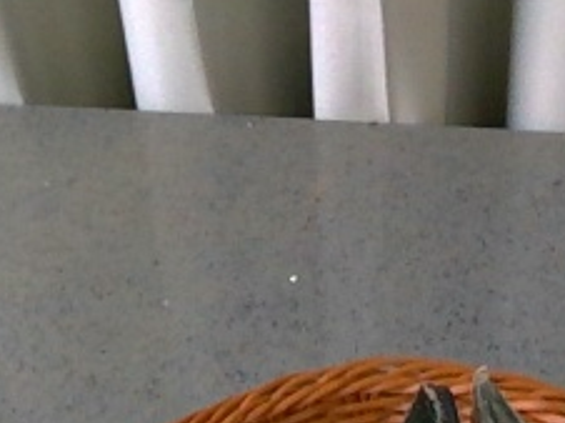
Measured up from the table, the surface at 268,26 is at 5.9 centimeters.
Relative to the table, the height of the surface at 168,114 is 0.0 centimeters.
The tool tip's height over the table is 24.0 centimeters.
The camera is 31.4 centimeters above the table.
